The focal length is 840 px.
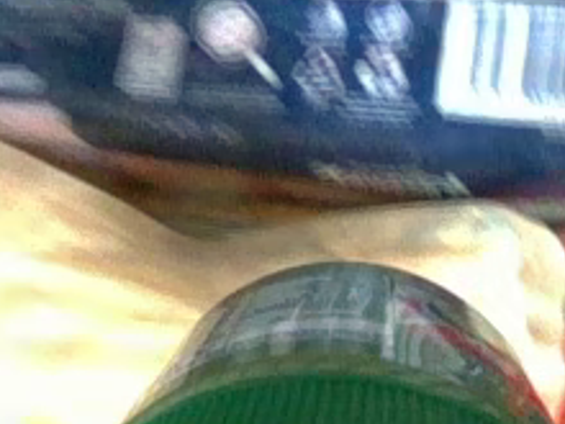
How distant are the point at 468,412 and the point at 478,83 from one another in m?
0.15

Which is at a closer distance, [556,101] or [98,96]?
[556,101]

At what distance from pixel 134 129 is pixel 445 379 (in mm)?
175

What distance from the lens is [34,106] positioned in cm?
24.8

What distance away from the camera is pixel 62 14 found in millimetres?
251

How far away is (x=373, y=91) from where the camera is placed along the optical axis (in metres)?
0.22

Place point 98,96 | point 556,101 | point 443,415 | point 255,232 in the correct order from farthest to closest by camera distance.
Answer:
point 255,232
point 98,96
point 556,101
point 443,415

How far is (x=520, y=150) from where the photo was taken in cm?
21.5

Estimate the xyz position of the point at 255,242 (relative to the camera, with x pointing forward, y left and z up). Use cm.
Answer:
(26.7, 0.8, -1.0)

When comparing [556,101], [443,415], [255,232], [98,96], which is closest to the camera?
[443,415]

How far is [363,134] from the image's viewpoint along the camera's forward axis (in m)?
0.22

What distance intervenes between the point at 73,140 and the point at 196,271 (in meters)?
0.05

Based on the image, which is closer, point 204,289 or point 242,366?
point 242,366

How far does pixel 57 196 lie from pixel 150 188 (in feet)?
0.10

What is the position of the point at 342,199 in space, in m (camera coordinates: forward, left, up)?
(0.252, -0.018, 0.003)

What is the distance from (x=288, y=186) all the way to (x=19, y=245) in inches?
3.39

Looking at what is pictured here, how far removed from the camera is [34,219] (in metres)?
0.26

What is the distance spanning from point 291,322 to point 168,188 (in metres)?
0.18

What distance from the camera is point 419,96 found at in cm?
22.1

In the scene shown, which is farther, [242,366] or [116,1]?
[116,1]

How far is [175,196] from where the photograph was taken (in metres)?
0.28

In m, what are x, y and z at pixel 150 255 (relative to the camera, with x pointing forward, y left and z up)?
(0.266, 0.042, -0.014)

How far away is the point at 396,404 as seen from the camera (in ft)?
0.25
